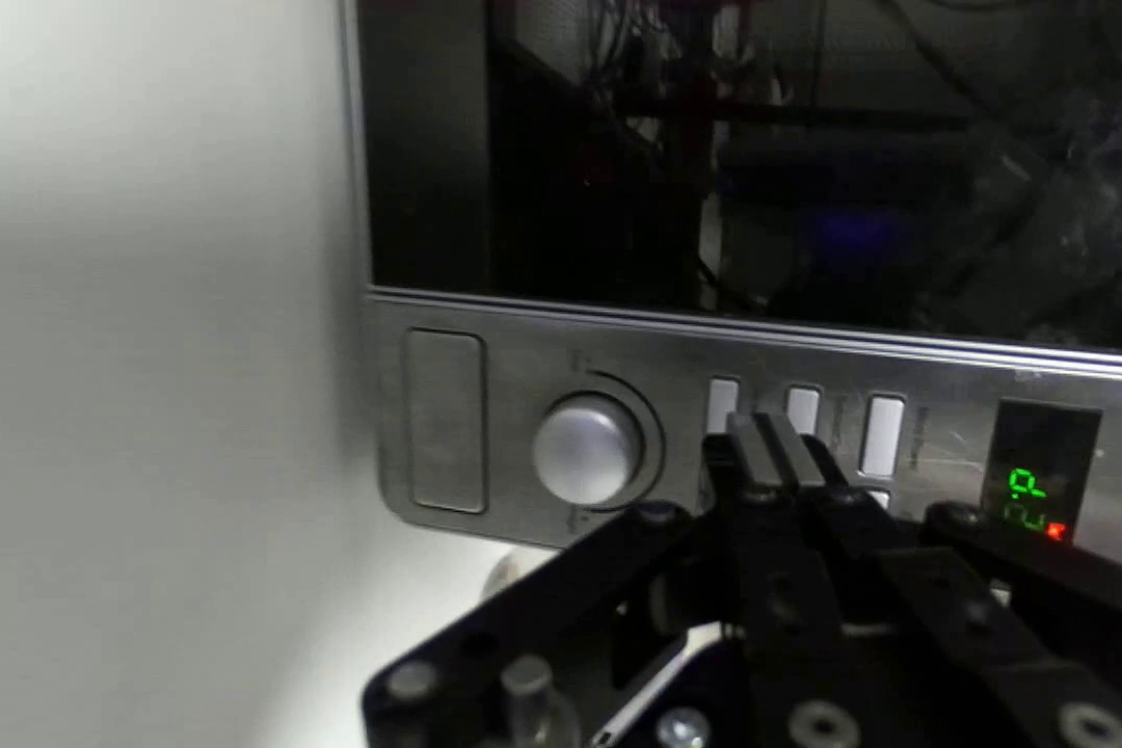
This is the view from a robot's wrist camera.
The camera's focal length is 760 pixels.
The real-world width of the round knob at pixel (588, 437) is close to 3.3 cm.
